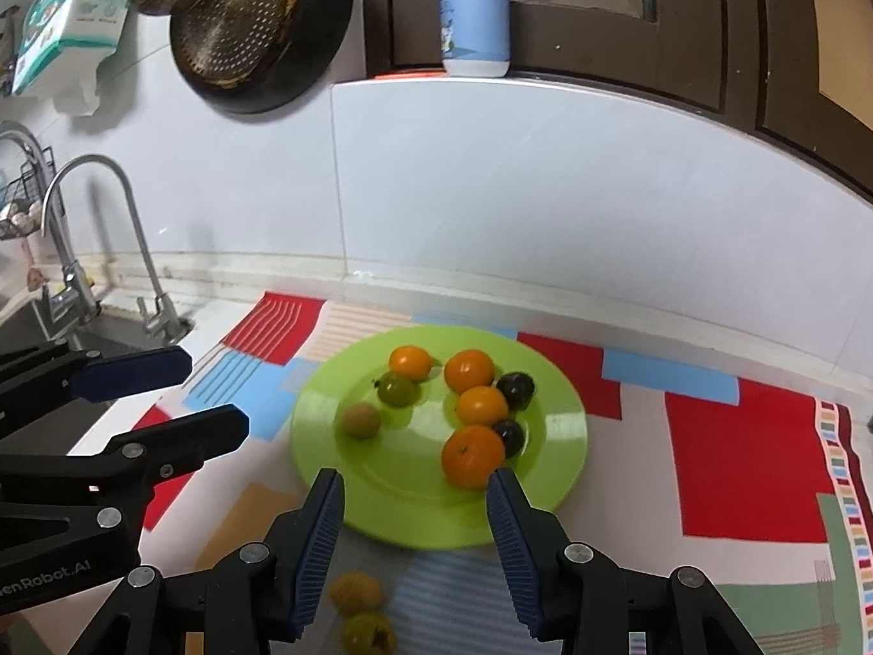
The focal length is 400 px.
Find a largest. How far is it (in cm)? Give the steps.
Location: (472, 455)
Endpoints: (452, 485), (490, 429)
Size in the image = √((490 − 452)² + (485 − 429)²) = 68 px
Real size ≈ 4.2 cm
Distance = focal length × real size / size in the image = 400 × 4.2 / 68 = 24.7 cm
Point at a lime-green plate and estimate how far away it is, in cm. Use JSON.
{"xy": [410, 511], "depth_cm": 23.2}
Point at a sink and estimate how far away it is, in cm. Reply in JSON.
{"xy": [89, 341], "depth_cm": 46.1}
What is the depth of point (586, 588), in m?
0.06
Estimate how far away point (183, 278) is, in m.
0.48
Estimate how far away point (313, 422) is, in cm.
28.5
